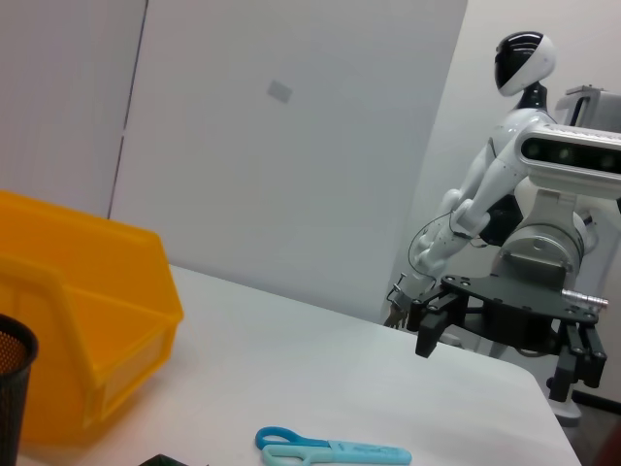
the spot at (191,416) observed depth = 0.455m
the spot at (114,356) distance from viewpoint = 0.381m
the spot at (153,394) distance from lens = 0.472m
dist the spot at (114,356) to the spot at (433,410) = 0.319m
